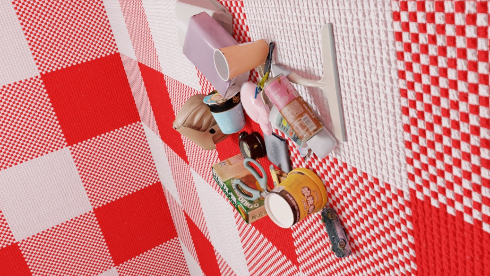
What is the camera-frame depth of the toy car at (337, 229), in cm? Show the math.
Edge pixels: (327, 207), (344, 257)
Physical size across the line of sight ≈ 12.5 cm
Apparent size = √((344 − 327)² + (257 − 207)²) = 53 px
Focal length ≈ 430 px
Depth = focal length × physical size ÷ apparent size = 430 × 12.5 ÷ 53 = 101.4 cm
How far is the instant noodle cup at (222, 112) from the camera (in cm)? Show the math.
Edge pixels: (237, 92), (237, 132)
Physical size across the line of sight ≈ 11.9 cm
Apparent size = 132 − 92 = 40 px
Depth = focal length × physical size ÷ apparent size = 430 × 11.9 ÷ 40 = 127.9 cm
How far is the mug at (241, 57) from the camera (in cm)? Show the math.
Edge pixels: (214, 62), (269, 49)
Physical size across the line of sight ≈ 13.7 cm
Apparent size = √((269 − 214)² + (62 − 49)²) = 57 px
Depth = focal length × physical size ÷ apparent size = 430 × 13.7 ÷ 57 = 103.4 cm
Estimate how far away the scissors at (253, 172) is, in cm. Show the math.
Edge pixels: (250, 158), (250, 200)
Physical size across the line of sight ≈ 12.4 cm
Apparent size = 200 − 158 = 42 px
Depth = focal length × physical size ÷ apparent size = 430 × 12.4 ÷ 42 = 127.0 cm
